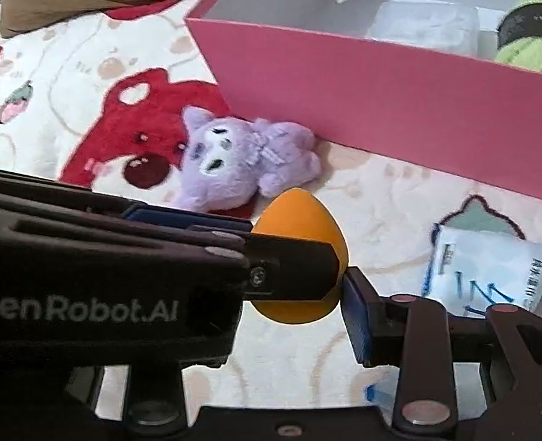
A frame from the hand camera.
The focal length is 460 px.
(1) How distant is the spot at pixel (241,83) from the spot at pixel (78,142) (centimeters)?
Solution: ~20.3 cm
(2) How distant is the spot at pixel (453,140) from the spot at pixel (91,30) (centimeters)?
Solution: ~52.0 cm
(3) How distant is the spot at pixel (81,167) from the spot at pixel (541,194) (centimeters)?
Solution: ~38.8 cm
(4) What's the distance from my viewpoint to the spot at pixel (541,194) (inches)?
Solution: ~10.3 in
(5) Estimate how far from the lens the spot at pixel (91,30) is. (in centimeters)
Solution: ~56.8 cm
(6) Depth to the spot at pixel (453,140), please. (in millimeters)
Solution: ~266 mm
